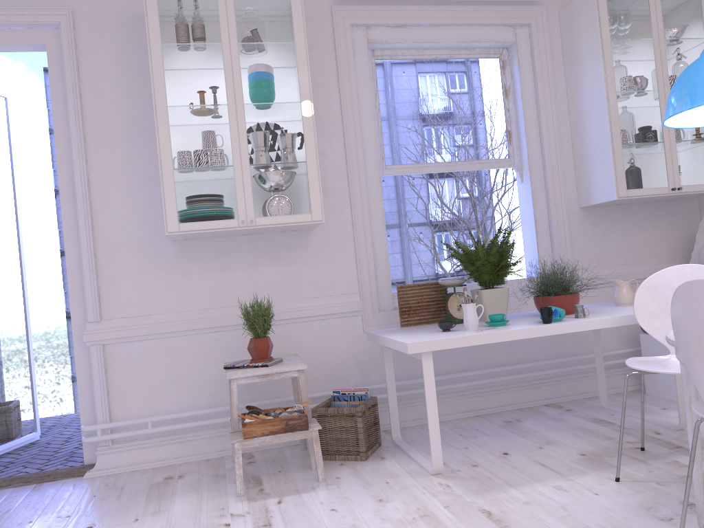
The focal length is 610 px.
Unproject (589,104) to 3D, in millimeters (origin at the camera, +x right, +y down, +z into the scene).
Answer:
(1499, -1004, 3848)

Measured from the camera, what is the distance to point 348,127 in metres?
3.71

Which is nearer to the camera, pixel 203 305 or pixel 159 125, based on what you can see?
pixel 159 125

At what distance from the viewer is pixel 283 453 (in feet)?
11.0

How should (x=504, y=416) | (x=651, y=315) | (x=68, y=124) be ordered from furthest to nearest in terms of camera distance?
(x=504, y=416), (x=68, y=124), (x=651, y=315)

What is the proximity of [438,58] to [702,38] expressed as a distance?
1.66m

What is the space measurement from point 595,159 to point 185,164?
2.50 metres

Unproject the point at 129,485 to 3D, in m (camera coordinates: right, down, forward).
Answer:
(-1.12, 1.11, 3.07)

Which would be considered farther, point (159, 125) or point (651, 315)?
point (159, 125)

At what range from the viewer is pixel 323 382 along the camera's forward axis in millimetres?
3627

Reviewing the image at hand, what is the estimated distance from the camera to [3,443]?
3.90m

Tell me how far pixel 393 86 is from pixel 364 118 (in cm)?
36

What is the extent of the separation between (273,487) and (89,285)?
1503mm

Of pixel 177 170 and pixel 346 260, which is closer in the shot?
pixel 177 170

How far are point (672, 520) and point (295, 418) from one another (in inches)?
60.5

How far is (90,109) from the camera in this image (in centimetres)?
339

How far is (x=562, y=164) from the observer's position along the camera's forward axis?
4019 millimetres

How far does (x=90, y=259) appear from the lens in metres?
3.34

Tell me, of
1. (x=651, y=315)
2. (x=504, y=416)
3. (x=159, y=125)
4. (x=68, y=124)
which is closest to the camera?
(x=651, y=315)

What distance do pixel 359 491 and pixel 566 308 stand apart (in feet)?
4.69

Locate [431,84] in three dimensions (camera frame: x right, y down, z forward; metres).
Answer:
(0.52, -1.18, 4.01)

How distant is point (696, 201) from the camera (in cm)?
426

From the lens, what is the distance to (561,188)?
4021 millimetres
